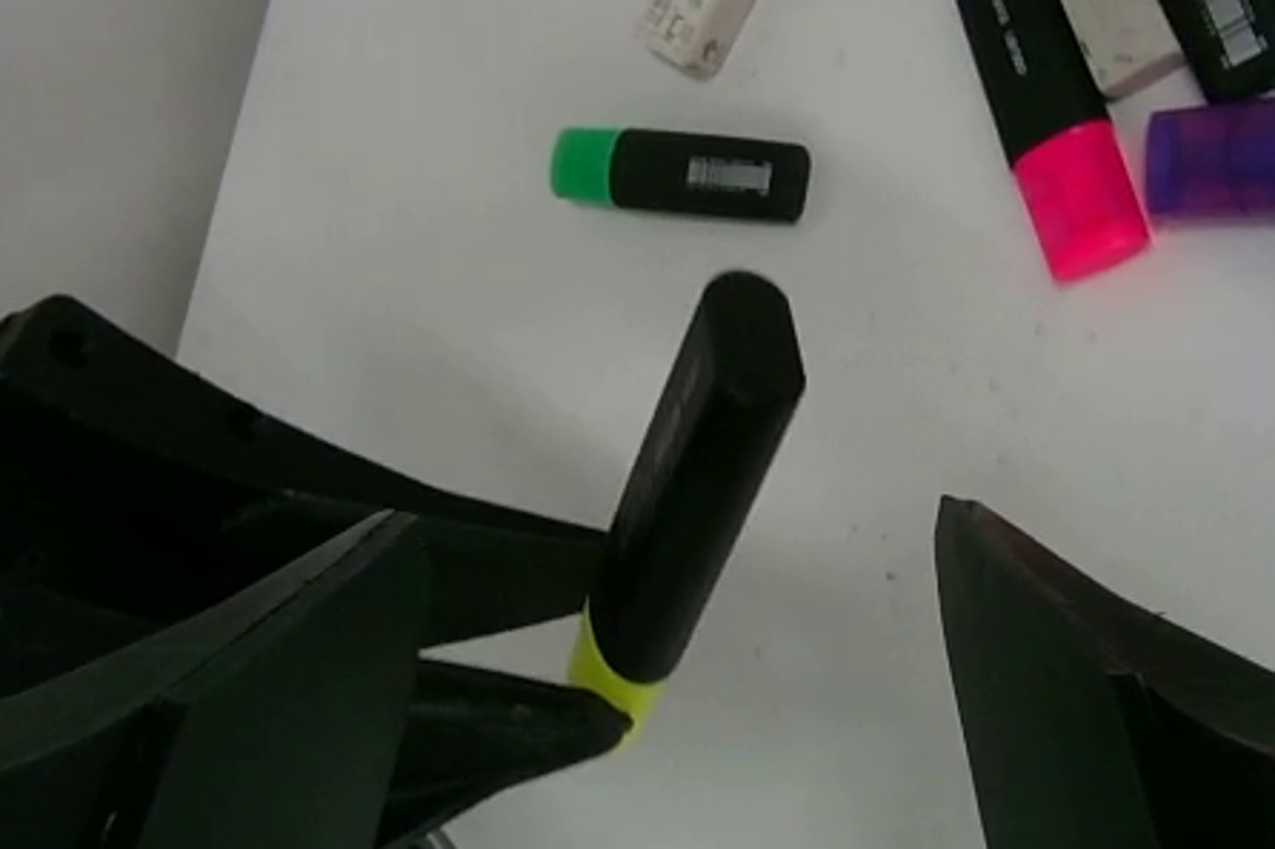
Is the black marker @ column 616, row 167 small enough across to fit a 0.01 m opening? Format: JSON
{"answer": false}
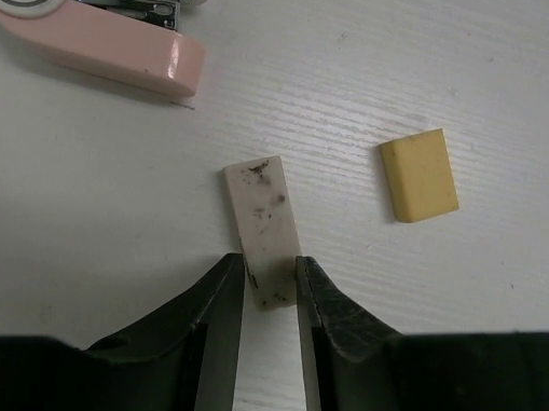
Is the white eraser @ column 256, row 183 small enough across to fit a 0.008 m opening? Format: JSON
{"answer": false}
